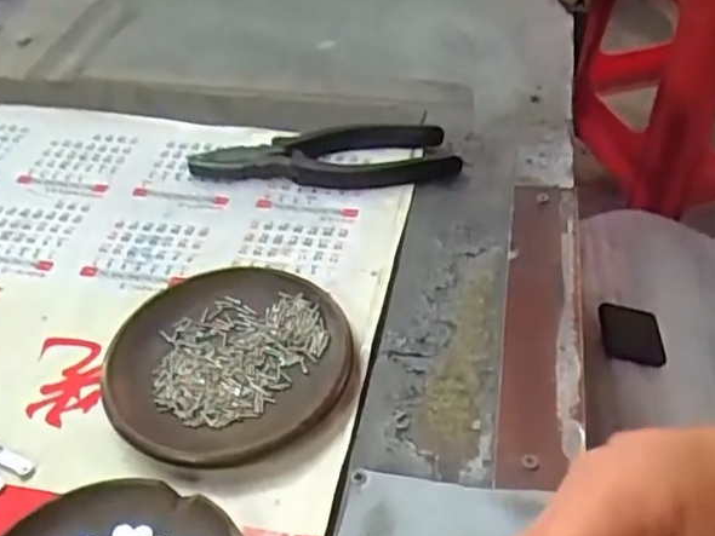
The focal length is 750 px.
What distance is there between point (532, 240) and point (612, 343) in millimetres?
664

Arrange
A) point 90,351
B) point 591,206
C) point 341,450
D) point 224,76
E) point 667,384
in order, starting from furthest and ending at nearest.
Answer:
point 591,206 > point 667,384 > point 224,76 > point 90,351 > point 341,450

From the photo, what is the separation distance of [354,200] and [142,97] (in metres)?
0.22

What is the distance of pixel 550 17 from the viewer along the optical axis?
0.65m

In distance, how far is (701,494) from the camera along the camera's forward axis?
0.20 m

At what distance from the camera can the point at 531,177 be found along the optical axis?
0.46 metres

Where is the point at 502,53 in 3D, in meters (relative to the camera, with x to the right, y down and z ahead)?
(0.113, -0.168, 0.590)

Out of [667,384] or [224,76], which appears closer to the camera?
[224,76]

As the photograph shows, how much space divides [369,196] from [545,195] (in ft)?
0.35

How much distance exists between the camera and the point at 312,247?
16.94 inches

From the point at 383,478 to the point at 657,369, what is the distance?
814 mm

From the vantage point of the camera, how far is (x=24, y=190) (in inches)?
19.09

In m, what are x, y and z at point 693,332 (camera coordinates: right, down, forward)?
(0.491, 0.094, 1.104)

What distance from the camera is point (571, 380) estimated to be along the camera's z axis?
0.35 meters

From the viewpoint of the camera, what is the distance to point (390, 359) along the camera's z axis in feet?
1.21

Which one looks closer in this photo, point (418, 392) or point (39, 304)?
point (418, 392)

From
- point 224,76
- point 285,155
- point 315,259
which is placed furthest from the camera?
point 224,76

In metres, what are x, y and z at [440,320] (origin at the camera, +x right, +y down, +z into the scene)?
(0.042, 0.027, 0.386)

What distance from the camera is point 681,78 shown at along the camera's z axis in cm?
106.4

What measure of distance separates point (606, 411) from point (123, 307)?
0.76 m

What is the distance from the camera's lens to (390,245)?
0.42 m

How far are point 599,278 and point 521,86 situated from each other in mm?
669

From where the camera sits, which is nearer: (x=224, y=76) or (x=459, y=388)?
(x=459, y=388)
